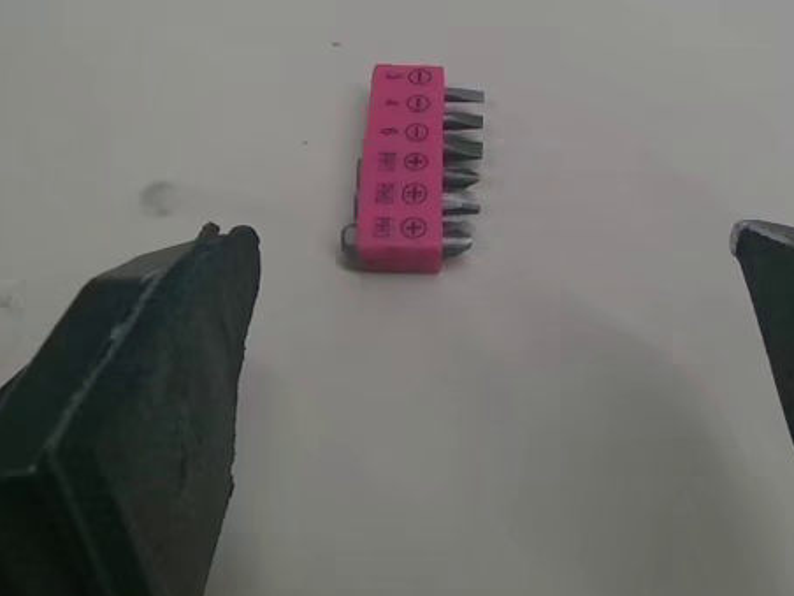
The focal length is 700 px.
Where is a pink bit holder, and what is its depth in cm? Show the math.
Position in the image: (404, 173)
Opposite edges: (358, 160), (476, 182)
Size in pixels = sqrt((476 - 358)^2 + (182 - 160)^2) = 120 px
True size ≈ 2.5 cm
Depth = focal length * true size / size in pixels = 700 * 2.5 / 120 = 14.6 cm
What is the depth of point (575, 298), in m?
0.134
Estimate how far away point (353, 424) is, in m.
0.116
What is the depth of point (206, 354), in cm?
7.7
